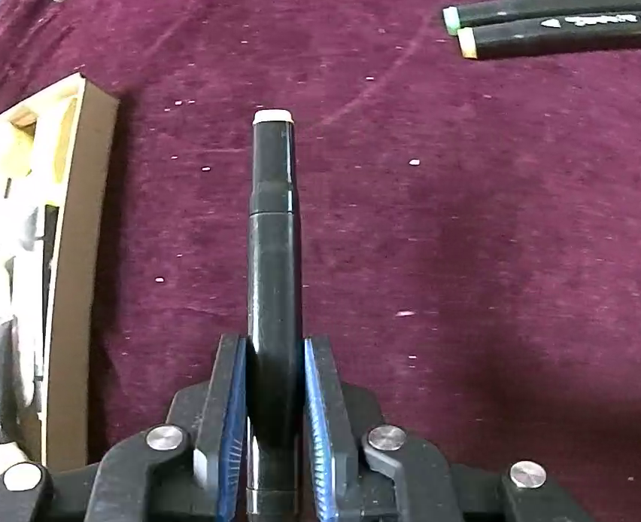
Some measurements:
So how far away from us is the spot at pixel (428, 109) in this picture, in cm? 19.2 centimetres.
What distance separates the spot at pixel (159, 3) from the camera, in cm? 28.4 centimetres.
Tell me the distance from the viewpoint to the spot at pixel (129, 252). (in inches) 9.5 inches.
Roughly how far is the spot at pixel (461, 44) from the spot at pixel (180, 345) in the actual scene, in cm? 19.5 centimetres.
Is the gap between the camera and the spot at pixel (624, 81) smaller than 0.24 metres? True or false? True.
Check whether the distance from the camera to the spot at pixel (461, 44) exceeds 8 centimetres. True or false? True.
